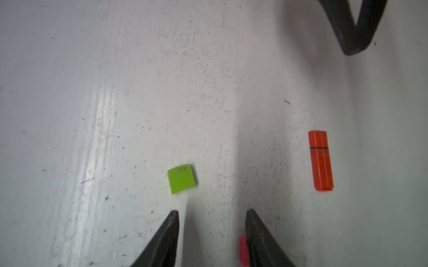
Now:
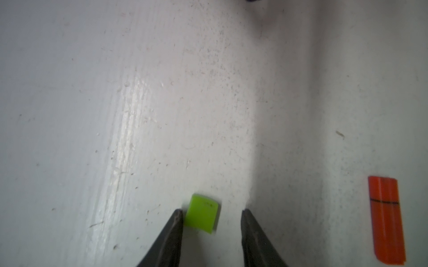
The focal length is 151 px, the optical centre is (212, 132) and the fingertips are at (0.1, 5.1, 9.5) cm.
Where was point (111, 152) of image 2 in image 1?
[97, 119]
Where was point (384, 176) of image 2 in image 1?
[318, 130]
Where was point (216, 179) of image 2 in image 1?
[192, 138]
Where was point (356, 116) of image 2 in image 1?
[298, 88]
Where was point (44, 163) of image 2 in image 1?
[31, 130]
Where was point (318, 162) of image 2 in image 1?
[272, 122]
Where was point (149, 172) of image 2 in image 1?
[134, 135]
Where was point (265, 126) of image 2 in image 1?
[230, 96]
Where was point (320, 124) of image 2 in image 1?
[272, 94]
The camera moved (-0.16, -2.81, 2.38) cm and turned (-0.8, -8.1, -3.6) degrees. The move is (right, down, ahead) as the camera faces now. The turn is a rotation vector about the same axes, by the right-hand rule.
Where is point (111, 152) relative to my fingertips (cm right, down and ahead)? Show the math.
Match in image 1: (97, 119)
Lens distortion: small
Without the rotation = (97, 119) rotated by (0.8, 8.1, 3.6) degrees = (128, 112)
Disparity in y = 112 - 152 = -40 px
Pixels from centre = 112 - 132 = -20 px
Depth = (focal length · move down - pixels from centre · move ahead) / disparity = (151 · (-2.81) - (-20) · 2.38) / (-40) = (-424.31 - (-47.6)) / (-40) = -376.71 / (-40) = 9.4 cm
Right of the camera = (x - centre x) · depth / focal length = (111 - 212) · 9.4 / 151 = -6.3 cm
Down from the camera = (y - centre y) · depth / focal length = (152 - 132) · 9.4 / 151 = 1.2 cm
From the fingertips = (right, down, depth) - fingertips = (-6.3, 1.2, 9.4) - (0.1, 5.1, 9.5) = (-6.4, -3.9, -0.1) cm
Between the fingers? no
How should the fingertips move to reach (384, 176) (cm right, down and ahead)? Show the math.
Match in image 1: (318, 130)
Lens distortion: small, but non-square pixels can throw off triangulation
Depth by eye ≈ 12.2 cm
Right of the camera ≈ 14.0 cm
Down from the camera ≈ 3.3 cm
From the fingertips = (right, down, depth) - fingertips = (14.0, 3.3, 12.2) - (0.1, 5.1, 9.5) = (13.9, -1.8, 2.7) cm
Between the fingers? no
